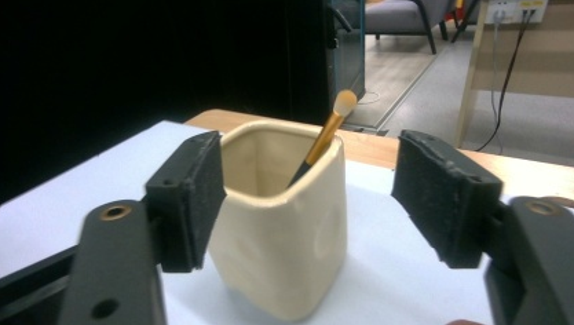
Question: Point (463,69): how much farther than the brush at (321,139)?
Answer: About 2287 millimeters.

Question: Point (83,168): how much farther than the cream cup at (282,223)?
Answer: About 276 millimeters.

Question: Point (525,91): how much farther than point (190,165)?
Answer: About 1104 millimeters.

